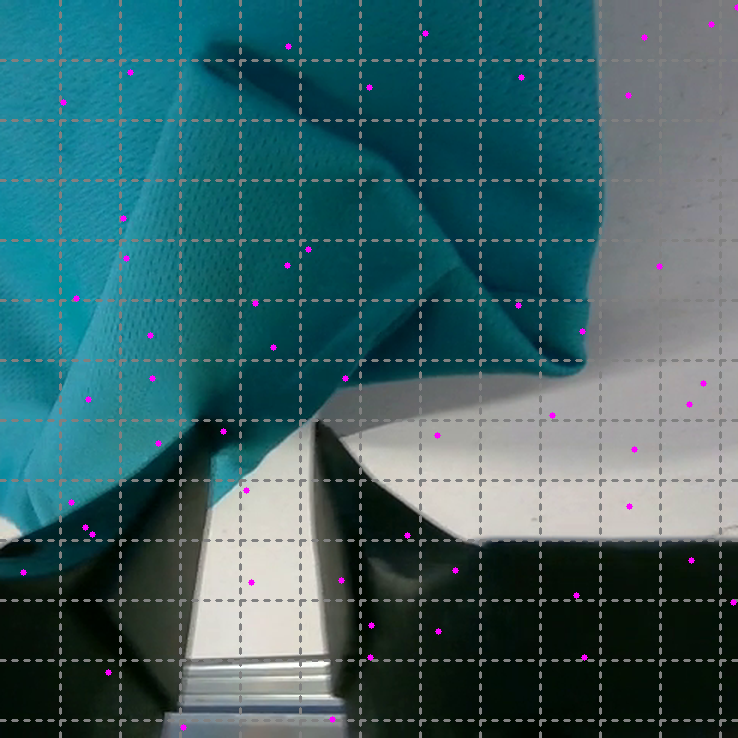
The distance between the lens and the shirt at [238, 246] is 103 mm.
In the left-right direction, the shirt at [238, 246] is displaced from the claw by 2 mm to the left.
